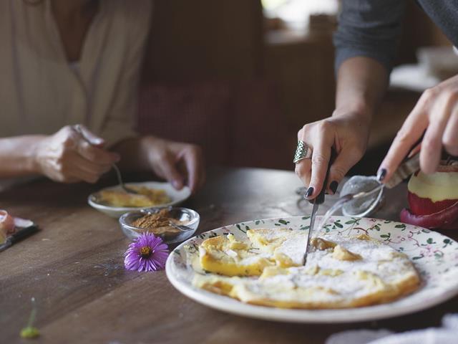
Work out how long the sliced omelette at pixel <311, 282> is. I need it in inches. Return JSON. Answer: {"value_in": 8.6}
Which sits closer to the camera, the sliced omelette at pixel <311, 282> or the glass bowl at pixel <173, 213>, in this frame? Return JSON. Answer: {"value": "sliced omelette"}
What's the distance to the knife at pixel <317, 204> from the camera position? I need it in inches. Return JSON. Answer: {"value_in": 39.1}
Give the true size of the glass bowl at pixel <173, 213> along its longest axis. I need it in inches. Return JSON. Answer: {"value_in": 3.7}
